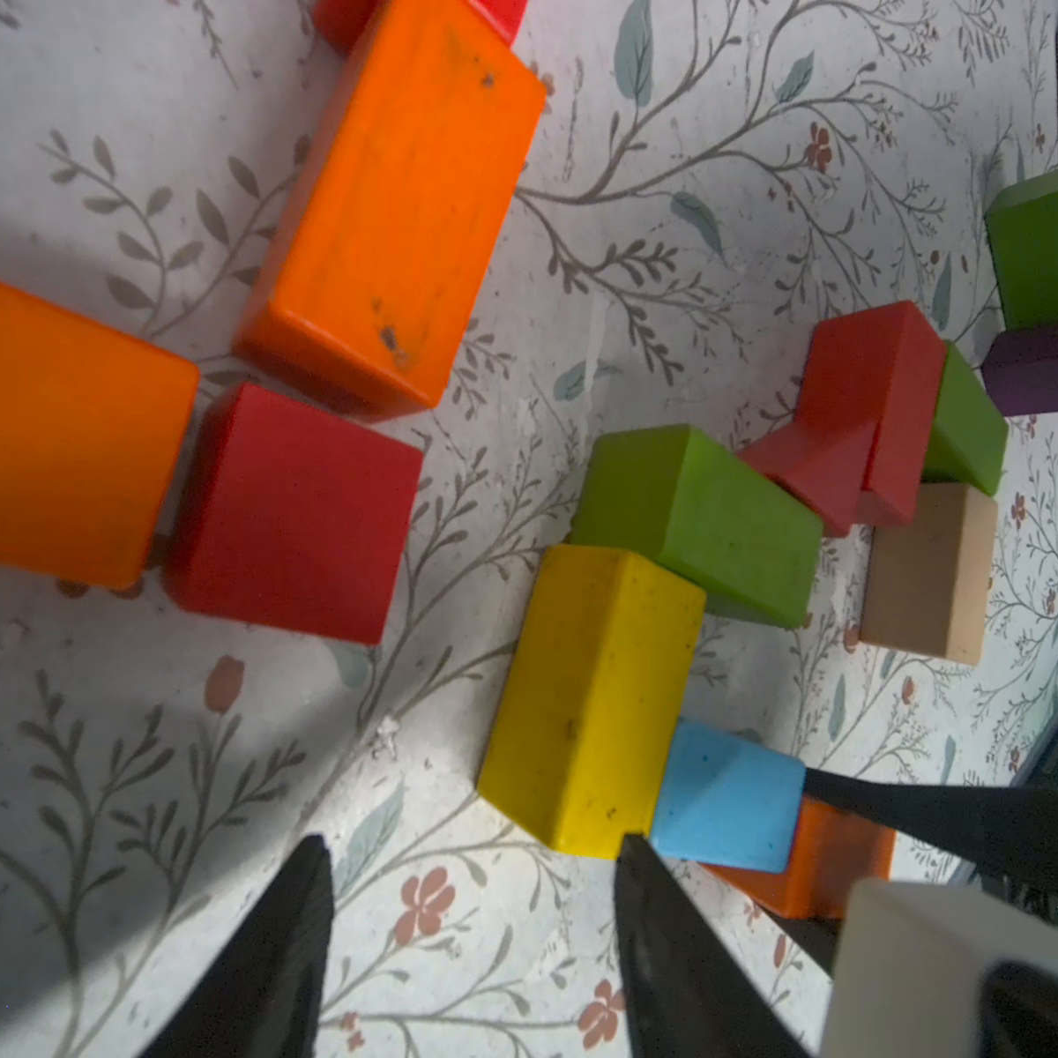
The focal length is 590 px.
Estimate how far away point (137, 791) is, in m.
0.101
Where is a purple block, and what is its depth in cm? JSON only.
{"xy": [1036, 368], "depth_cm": 27.0}
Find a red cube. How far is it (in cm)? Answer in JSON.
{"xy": [301, 487], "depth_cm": 8.5}
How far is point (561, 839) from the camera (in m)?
0.115
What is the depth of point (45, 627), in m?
0.093
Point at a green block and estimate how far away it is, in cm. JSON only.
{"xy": [677, 504], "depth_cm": 12.7}
